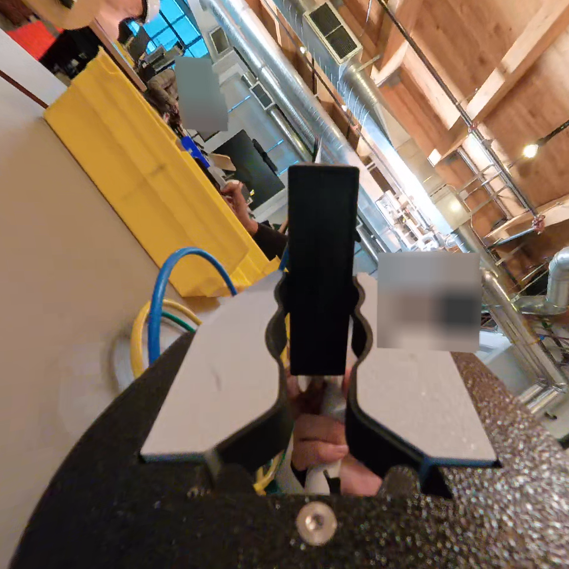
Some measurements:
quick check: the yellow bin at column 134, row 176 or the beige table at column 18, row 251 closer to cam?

beige table

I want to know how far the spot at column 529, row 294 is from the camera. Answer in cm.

349.5

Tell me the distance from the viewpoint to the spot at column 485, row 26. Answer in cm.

279.3

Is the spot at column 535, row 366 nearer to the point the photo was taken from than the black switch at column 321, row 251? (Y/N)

N.

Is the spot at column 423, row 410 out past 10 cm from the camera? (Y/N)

N.

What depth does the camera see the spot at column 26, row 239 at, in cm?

23.2

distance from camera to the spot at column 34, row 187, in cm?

28.8

